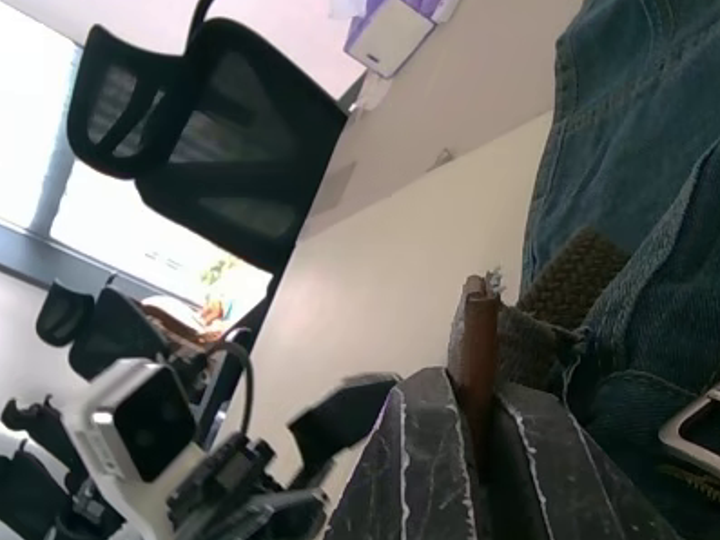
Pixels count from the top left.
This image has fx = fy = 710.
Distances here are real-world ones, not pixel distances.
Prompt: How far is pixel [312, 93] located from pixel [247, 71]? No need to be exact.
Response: 117 mm.

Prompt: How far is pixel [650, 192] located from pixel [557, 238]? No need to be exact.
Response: 54 mm.

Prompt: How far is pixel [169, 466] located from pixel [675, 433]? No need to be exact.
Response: 218 mm.

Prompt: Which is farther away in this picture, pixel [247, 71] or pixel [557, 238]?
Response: Pixel [247, 71].

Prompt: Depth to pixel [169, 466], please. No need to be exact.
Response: 315 mm.

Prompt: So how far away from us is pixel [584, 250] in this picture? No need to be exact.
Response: 273 mm.

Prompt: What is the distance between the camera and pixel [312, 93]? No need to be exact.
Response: 1037 mm.

